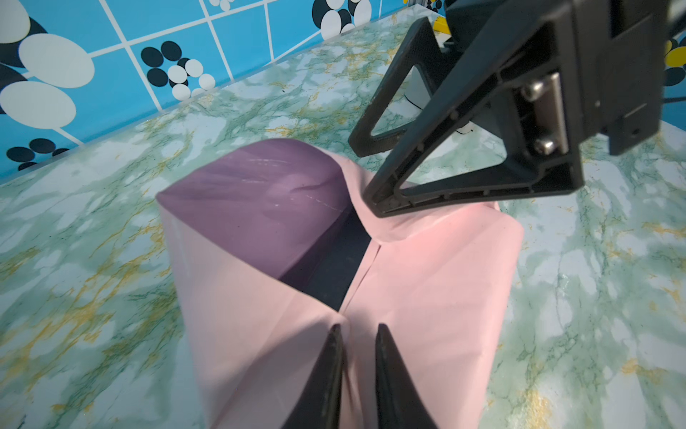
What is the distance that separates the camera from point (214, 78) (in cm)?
40.8

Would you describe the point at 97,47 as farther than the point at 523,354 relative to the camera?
Yes

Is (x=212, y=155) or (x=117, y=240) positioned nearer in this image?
(x=117, y=240)

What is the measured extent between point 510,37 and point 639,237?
1.194 ft

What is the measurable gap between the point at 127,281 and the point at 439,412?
28.6 cm

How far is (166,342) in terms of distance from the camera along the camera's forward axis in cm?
20.6

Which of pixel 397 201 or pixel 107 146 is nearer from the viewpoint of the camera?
pixel 397 201

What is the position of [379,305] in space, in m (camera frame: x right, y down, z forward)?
(0.011, 0.042, 0.103)

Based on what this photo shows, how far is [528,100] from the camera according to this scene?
78 mm

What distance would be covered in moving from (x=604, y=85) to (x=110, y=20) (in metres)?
0.467

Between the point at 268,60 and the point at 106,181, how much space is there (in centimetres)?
31.5

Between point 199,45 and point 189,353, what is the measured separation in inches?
15.51

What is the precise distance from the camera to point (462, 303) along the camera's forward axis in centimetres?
10.3

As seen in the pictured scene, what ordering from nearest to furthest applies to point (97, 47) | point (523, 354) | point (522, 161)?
point (522, 161) → point (523, 354) → point (97, 47)

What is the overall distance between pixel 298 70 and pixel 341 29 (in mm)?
194

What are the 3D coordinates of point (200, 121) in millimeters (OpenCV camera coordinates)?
(-220, -106, 343)

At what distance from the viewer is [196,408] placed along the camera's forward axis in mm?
185

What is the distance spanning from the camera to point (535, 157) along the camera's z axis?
87 millimetres

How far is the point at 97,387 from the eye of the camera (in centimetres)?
18.9

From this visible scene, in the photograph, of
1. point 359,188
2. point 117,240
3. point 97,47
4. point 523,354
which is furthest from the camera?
point 97,47

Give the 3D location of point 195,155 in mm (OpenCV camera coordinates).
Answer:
(-207, -55, 312)

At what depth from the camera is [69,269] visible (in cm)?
23.3

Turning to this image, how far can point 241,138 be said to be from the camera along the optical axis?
0.331 metres
